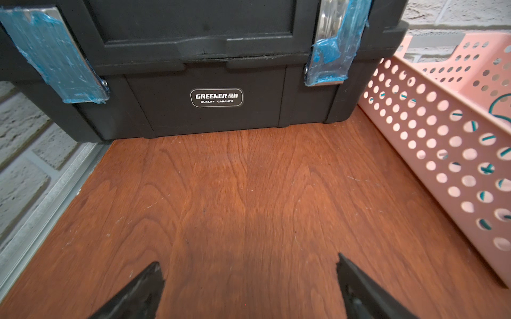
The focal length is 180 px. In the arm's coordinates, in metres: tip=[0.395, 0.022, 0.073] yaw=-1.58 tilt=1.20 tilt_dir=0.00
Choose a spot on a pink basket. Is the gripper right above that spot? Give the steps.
Pink basket: at (415, 133)
Where the gripper would land: (252, 288)
Gap right in the image ≈ 0.178 m
Gap up in the image ≈ 0.128 m
Image right, in the arm's axes = (cos(yaw), sin(yaw)) = (cos(-1.58), sin(-1.58)) = (-0.009, -1.000)
Image up, in the arm's axes = (-sin(yaw), cos(yaw)) = (1.000, -0.009)
Move = gap right * image right + gap up * image up = 0.178 * (-0.009, -1.000) + 0.128 * (1.000, -0.009) = (0.126, -0.179) m
Target = tip + move = (0.395, 0.022) + (0.126, -0.179) = (0.521, -0.157) m
Distance to move = sqrt(0.126^2 + (-0.179)^2) = 0.219 m
Lined up (within 0.02 m)? 0.219 >= 0.02, so no
